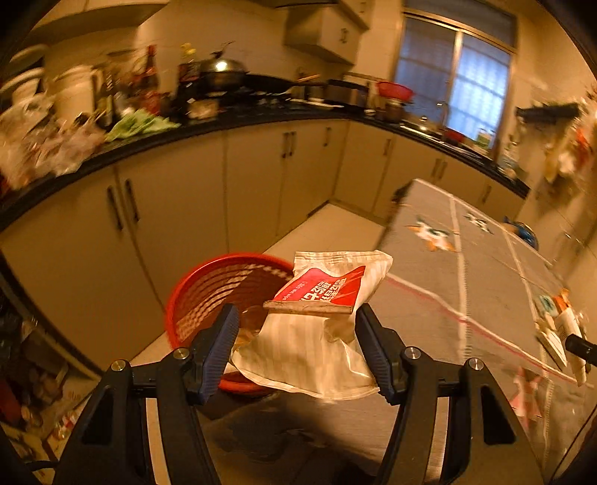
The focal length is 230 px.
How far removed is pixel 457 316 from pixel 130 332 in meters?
0.932

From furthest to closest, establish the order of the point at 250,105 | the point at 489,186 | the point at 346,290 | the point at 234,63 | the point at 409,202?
the point at 489,186, the point at 250,105, the point at 234,63, the point at 409,202, the point at 346,290

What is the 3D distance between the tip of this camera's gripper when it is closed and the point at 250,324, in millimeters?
265

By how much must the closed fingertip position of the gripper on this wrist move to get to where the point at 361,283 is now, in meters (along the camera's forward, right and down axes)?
(-0.011, 0.034, -0.017)

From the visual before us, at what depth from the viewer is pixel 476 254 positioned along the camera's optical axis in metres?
0.338

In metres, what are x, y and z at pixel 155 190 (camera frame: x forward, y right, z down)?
(0.543, -0.401, -0.165)

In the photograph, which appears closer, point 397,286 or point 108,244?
point 397,286

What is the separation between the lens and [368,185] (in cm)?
160.7

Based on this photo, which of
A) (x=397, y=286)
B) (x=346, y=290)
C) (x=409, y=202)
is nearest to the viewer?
(x=346, y=290)

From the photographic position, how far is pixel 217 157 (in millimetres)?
691

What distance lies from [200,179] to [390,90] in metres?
1.618

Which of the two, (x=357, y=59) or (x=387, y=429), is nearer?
(x=387, y=429)

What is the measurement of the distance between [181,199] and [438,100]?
2105mm

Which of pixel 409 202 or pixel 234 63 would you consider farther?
pixel 234 63

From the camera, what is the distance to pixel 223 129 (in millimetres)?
641

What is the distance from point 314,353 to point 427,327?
0.167 m

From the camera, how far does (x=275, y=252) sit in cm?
131.6

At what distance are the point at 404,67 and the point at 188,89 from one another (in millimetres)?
1912

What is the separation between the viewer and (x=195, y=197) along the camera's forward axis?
0.690 m

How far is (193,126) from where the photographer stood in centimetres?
54.1

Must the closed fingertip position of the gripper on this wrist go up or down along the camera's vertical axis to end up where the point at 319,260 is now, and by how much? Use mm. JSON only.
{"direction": "up", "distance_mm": 27}

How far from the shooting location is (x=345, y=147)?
1542 mm

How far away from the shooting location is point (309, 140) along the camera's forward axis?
1123 mm

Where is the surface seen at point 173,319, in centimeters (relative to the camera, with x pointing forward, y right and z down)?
(24.1, -15.1, 8.5)

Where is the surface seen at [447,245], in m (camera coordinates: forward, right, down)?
(0.338, 0.259, -0.007)

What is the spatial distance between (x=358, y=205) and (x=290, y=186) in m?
0.747

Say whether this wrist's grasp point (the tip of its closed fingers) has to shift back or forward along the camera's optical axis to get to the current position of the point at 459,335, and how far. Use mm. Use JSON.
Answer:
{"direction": "forward", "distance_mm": 66}
